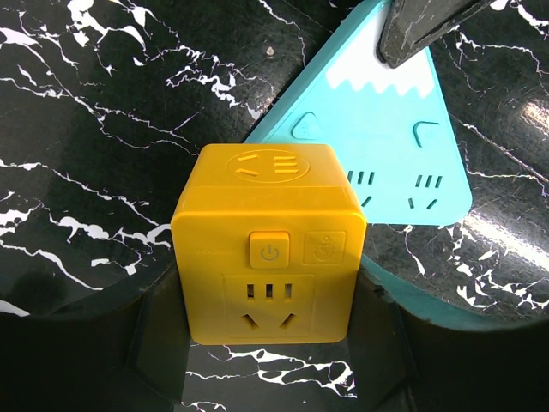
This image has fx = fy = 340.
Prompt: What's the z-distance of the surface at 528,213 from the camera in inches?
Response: That's 9.8 inches.

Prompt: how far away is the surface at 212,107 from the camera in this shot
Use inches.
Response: 7.8 inches, roughly.

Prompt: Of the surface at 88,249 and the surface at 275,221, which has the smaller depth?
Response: Closer: the surface at 275,221

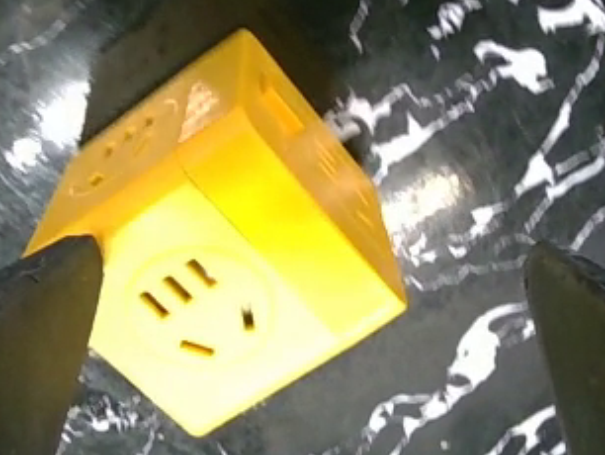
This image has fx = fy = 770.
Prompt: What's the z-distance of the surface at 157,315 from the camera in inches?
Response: That's 6.4 inches.

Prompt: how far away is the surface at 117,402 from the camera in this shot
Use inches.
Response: 10.2 inches, roughly.

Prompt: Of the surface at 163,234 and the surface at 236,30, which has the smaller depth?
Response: Closer: the surface at 163,234

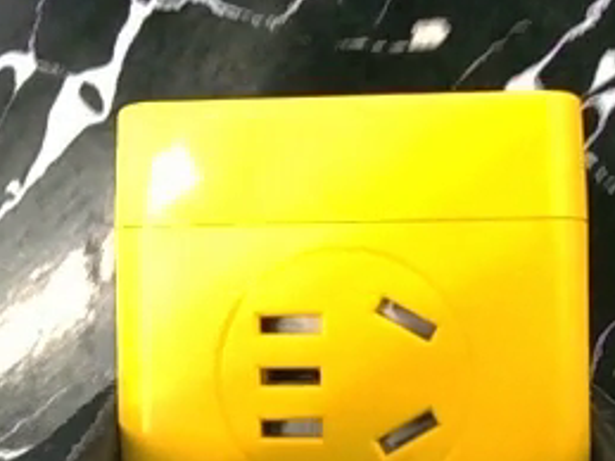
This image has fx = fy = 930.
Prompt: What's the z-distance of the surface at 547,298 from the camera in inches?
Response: That's 4.3 inches.

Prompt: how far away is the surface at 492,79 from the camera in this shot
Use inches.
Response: 6.7 inches, roughly.

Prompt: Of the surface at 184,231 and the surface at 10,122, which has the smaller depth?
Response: Closer: the surface at 184,231

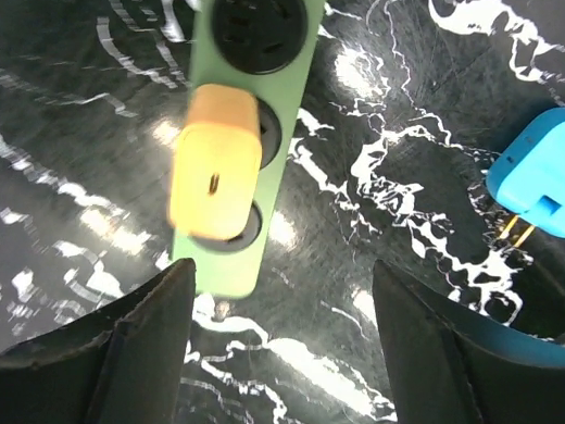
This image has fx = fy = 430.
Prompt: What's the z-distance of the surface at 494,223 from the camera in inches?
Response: That's 9.7 inches.

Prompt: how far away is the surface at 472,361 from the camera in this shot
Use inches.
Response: 2.7 inches, roughly.

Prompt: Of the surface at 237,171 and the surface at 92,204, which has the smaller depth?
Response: Closer: the surface at 237,171

